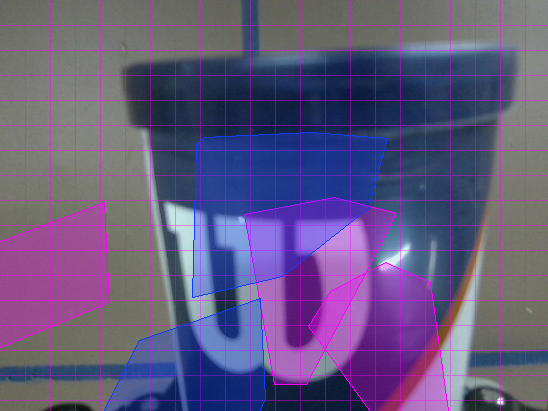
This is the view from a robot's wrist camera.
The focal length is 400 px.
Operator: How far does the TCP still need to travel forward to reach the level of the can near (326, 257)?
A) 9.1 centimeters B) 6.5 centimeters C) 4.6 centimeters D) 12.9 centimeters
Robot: B
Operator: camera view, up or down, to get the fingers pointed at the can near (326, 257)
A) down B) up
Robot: B
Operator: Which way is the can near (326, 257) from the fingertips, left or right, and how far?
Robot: 1.5 centimeters to the right
